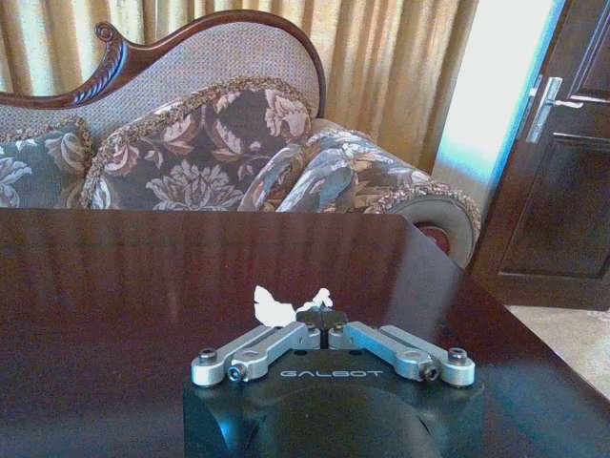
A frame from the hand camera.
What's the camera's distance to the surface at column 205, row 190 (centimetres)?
Its depth is about 121.6 cm.

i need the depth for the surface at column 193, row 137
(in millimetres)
It's 1189 mm away.

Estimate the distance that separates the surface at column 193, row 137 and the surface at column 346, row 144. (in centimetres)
49.0 cm

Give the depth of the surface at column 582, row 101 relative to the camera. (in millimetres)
It's roughly 1340 mm from the lens.

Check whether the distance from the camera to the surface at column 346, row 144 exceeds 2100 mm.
nope

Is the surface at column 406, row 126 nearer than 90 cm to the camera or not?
nope

